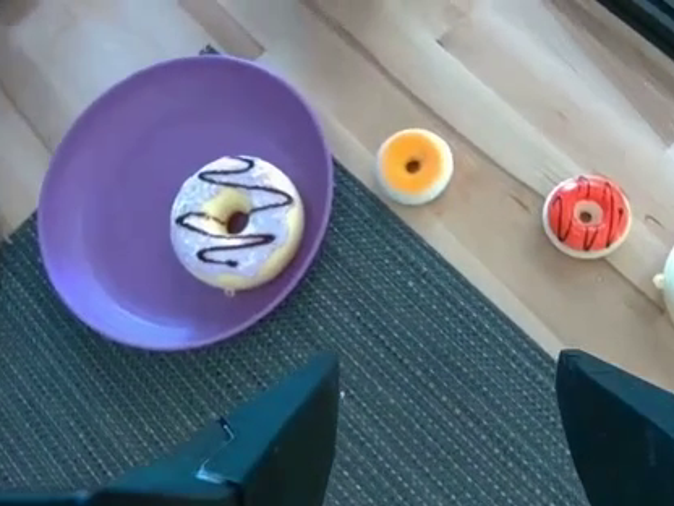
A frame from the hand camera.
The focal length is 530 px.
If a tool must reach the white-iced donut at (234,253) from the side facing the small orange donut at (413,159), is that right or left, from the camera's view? Right.
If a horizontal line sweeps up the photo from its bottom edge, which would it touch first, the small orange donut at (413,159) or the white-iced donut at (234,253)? The white-iced donut.
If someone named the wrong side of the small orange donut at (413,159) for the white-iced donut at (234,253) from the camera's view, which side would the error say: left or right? Right.
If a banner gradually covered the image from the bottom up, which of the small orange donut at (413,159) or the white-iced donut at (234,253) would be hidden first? The white-iced donut.
